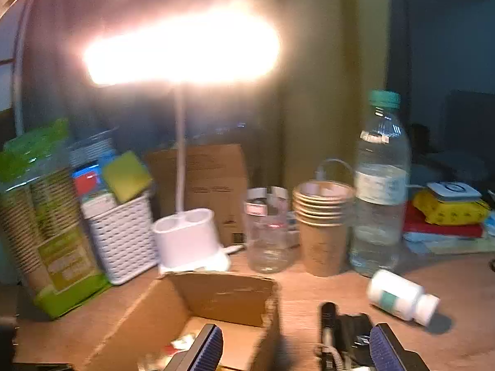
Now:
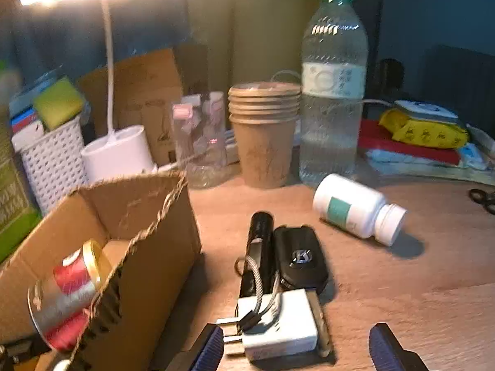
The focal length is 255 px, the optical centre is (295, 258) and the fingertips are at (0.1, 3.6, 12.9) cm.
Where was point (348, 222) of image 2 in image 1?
[394, 309]
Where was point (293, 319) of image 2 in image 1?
out of view
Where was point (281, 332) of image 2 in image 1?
out of view
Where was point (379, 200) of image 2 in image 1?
[419, 292]
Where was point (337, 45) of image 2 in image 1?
[385, 153]
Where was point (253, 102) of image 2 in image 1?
[318, 208]
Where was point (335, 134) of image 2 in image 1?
[383, 233]
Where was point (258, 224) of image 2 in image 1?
[328, 314]
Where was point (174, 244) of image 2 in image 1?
[271, 336]
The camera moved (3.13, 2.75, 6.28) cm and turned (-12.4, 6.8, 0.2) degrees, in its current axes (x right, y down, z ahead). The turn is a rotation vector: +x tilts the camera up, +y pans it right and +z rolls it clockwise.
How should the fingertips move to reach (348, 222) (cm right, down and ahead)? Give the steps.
Match in image 1: (394, 309)
Lens distortion: too large to triangulate
Estimated depth ≈ 20.5 cm
Right of the camera = (x − centre x) × depth ÷ focal length = (348 − 295) × 20.5 ÷ 255 = 4.3 cm
Down from the camera = (y − centre y) × depth ÷ focal length = (222 − 258) × 20.5 ÷ 255 = -2.9 cm
From the fingertips = (right, down, depth) − fingertips = (4.3, -2.9, 20.5) − (0.1, 3.6, 12.9) = (4.2, -6.5, 7.6) cm
Between the fingers? no
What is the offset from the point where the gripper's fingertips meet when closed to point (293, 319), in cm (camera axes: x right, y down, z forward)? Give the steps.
Match in image 1: out of view, so can't triangulate
Estimated depth ≈ 13.9 cm
Right of the camera = (x − centre x) × depth ÷ focal length = (293 − 295) × 13.9 ÷ 255 = -0.1 cm
Down from the camera = (y − centre y) × depth ÷ focal length = (319 − 258) × 13.9 ÷ 255 = 3.3 cm
From the fingertips = (right, down, depth) − fingertips = (-0.1, 3.3, 13.9) − (0.1, 3.6, 12.9) = (-0.2, -0.3, 1.0) cm
Between the fingers? maybe
